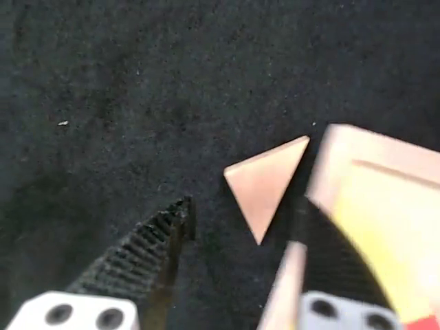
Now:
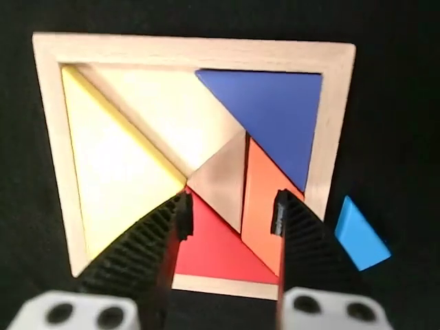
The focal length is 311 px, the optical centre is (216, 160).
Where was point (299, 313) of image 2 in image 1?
on the gripper
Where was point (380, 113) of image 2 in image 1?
out of view
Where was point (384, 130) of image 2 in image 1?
out of view
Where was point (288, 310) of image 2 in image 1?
on the gripper
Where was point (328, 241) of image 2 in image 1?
on the gripper
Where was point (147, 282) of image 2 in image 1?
on the gripper
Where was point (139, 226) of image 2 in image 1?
on the gripper
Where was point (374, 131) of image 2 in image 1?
out of view
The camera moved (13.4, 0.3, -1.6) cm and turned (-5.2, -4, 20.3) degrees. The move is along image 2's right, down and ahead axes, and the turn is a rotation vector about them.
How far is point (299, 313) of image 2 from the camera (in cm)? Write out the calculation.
Same point in image 1: it moves with the camera, so can't triangulate
Depth by eye ≈ 7.3 cm
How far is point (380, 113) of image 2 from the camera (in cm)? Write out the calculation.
Same point in image 1: out of view, so can't triangulate
Depth by eye ≈ 12.9 cm
